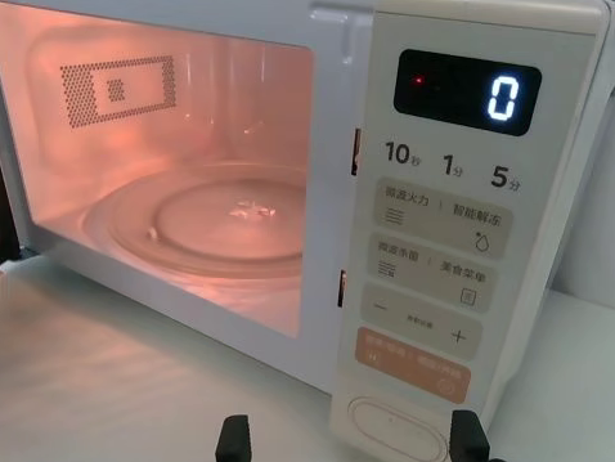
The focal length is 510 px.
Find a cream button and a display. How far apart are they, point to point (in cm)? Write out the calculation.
Cream button: at (399, 427), depth ≈ 27.0 cm
Display: at (468, 94), depth ≈ 18.6 cm
Difference across the image ≈ 15.0 cm
Depth difference = 27.0 - 18.6 = 8.4 cm
Straight-line distance = √(difference across the image² + depth difference²) = √(15.0² + 8.4²) = 17.2 cm
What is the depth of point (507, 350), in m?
0.223
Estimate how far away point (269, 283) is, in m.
0.392
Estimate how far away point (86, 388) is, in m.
0.345
